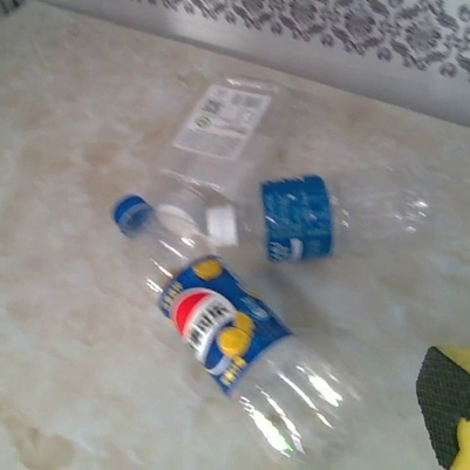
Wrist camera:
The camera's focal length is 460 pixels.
1. Suppose the gripper picks items starting from the bottom of the frame and working up. Which of the white cap at (x=220, y=217) or the blue-labelled bottle at (x=299, y=402) does it pick second?
The white cap
2. Suppose the white cap at (x=220, y=217) gets carried past the blue-labelled bottle at (x=299, y=402) to its far side. Would it go left or right across the image?
Right
3. If you traced a finger across the picture starting from its left side, would it hit the white cap at (x=220, y=217) after the blue-labelled bottle at (x=299, y=402)?
No
